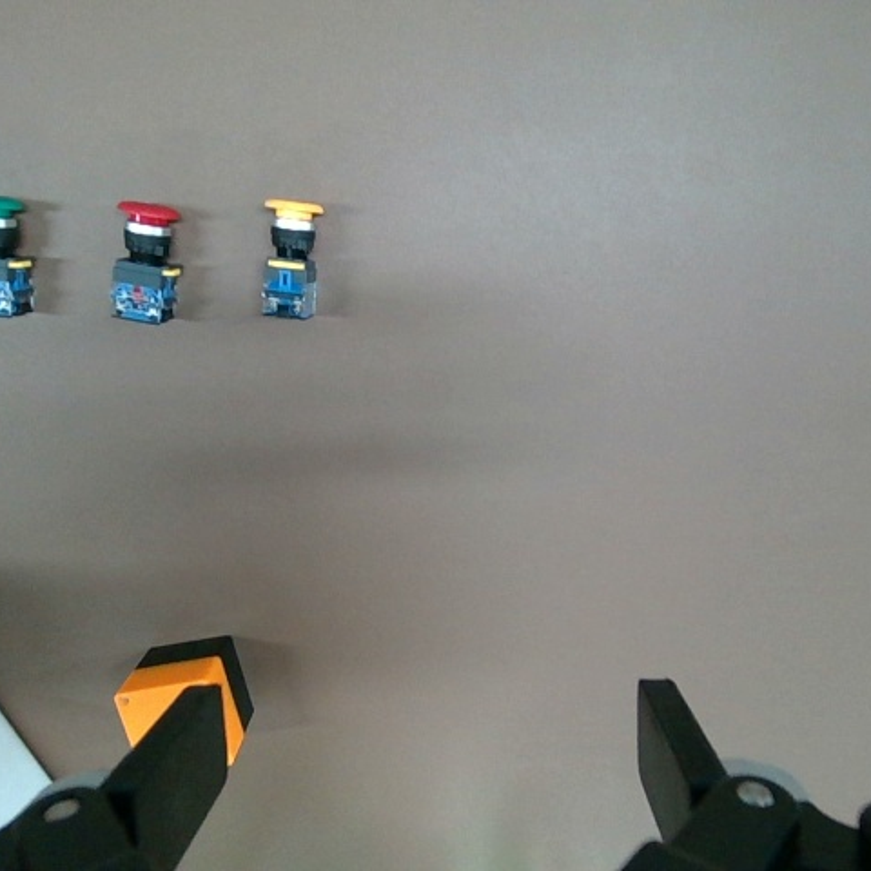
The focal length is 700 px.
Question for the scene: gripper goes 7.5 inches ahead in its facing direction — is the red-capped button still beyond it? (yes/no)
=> Yes
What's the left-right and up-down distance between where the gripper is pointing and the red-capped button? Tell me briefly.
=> Shift it 8.1 inches to the left and 6.8 inches up.
